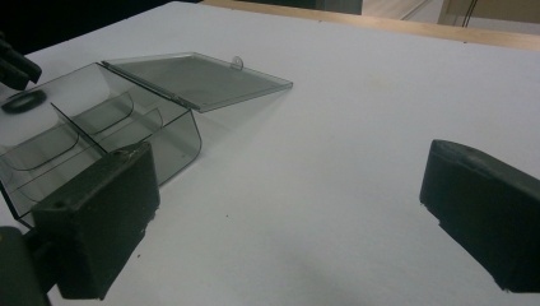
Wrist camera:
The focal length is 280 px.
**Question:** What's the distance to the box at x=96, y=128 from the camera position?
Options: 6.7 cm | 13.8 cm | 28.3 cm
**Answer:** 28.3 cm

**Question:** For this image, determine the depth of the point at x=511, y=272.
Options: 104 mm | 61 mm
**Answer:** 61 mm

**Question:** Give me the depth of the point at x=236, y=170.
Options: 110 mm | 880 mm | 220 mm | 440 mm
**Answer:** 220 mm

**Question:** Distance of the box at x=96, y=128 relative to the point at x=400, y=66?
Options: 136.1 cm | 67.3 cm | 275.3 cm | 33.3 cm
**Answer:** 33.3 cm

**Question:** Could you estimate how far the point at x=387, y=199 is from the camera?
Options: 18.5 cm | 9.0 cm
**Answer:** 18.5 cm

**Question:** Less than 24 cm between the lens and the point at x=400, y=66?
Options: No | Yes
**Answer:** No

